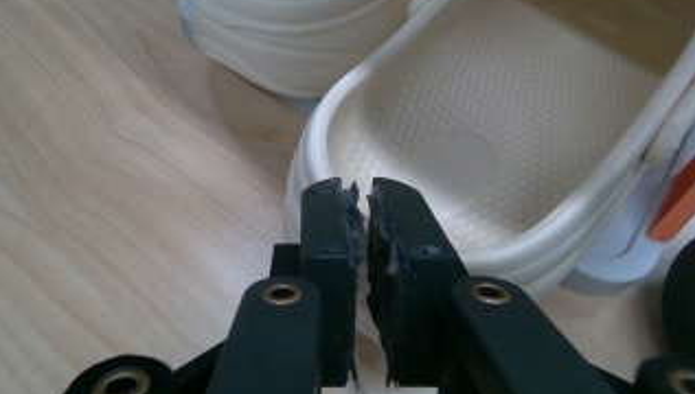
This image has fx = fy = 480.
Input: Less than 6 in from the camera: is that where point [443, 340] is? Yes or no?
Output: Yes
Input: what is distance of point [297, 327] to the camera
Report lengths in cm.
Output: 6.4 cm
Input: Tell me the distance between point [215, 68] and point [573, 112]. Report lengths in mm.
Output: 156 mm
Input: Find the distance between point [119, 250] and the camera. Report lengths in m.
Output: 0.171 m
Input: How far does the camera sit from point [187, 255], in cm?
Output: 17.2 cm
